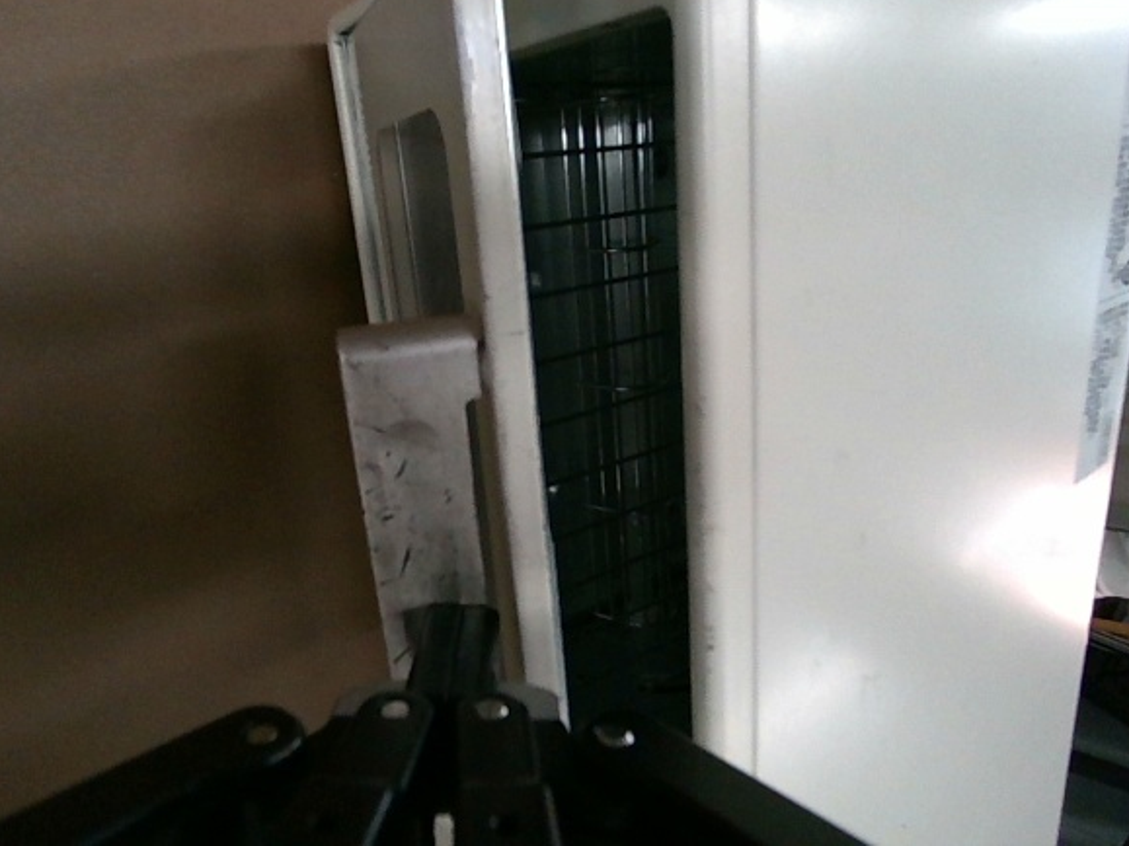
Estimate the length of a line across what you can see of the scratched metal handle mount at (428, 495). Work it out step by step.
True size ≈ 2.2 cm
Edges: (363, 504), (473, 490)
Size in pixels = √((473 - 363)² + (504 - 490)²) = 111 px
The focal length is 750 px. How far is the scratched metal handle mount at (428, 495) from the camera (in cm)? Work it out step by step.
Depth = focal length · true size / size in pixels = 750 · 2.2 / 111 = 14.9 cm
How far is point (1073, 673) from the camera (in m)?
0.280
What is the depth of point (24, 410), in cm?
26.0
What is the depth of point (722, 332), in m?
0.143
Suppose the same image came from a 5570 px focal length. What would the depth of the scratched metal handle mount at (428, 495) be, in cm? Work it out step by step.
Depth = focal length · true size / size in pixels = 5570 · 2.2 / 111 = 110.4 cm
